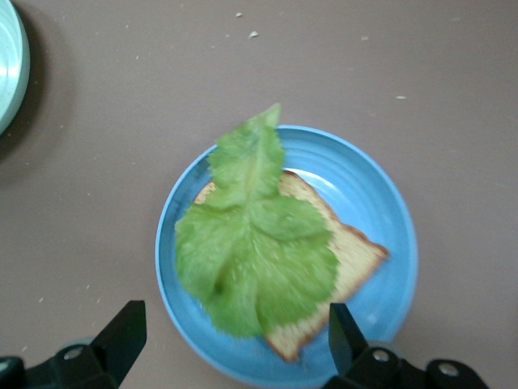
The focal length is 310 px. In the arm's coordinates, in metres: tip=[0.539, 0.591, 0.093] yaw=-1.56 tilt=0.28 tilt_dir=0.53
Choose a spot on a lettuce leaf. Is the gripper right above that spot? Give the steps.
Lettuce leaf: at (254, 259)
Spot straight below the gripper: (258, 288)
Gap right in the picture ≈ -0.003 m
Gap up in the picture ≈ 0.021 m
Picture right, in the arm's axes = (cos(yaw), sin(yaw)) = (cos(-1.56), sin(-1.56)) = (0.011, -1.000)
Picture up, in the arm's axes = (-sin(yaw), cos(yaw)) = (1.000, 0.011)
Move = gap right × picture right + gap up × picture up = -0.003 × (0.011, -1.000) + 0.021 × (1.000, 0.011) = (0.021, 0.003) m
Goal = tip + move = (0.539, 0.591) + (0.021, 0.003) = (0.560, 0.594) m
Distance to move = √(0.021² + 0.003²) = 0.021 m
Lined up (within 0.02 m)? 0.021 ≥ 0.02, so no
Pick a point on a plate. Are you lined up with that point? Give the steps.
Plate: at (362, 194)
Spot straight below the gripper: (258, 288)
Gap right in the picture ≈ 0.081 m
Gap up in the picture ≈ 0.068 m
Picture right, in the arm's axes = (cos(yaw), sin(yaw)) = (cos(-1.56), sin(-1.56)) = (0.011, -1.000)
Picture up, in the arm's axes = (-sin(yaw), cos(yaw)) = (1.000, 0.011)
Move = gap right × picture right + gap up × picture up = 0.081 × (0.011, -1.000) + 0.068 × (1.000, 0.011) = (0.069, -0.080) m
Goal = tip + move = (0.539, 0.591) + (0.069, -0.080) = (0.608, 0.511) m
Distance to move = √(0.069² + (-0.080)²) = 0.106 m
Lined up (within 0.02 m)? 0.106 ≥ 0.02, so no
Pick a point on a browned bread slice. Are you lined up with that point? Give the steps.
Browned bread slice: at (360, 255)
Spot straight below the gripper: (258, 288)
Gap right in the picture ≈ 0.076 m
Gap up in the picture ≈ 0.022 m
Picture right, in the arm's axes = (cos(yaw), sin(yaw)) = (cos(-1.56), sin(-1.56)) = (0.011, -1.000)
Picture up, in the arm's axes = (-sin(yaw), cos(yaw)) = (1.000, 0.011)
Move = gap right × picture right + gap up × picture up = 0.076 × (0.011, -1.000) + 0.022 × (1.000, 0.011) = (0.023, -0.076) m
Goal = tip + move = (0.539, 0.591) + (0.023, -0.076) = (0.562, 0.515) m
Distance to move = √(0.023² + (-0.076)²) = 0.079 m
Lined up (within 0.02 m)? 0.079 ≥ 0.02, so no
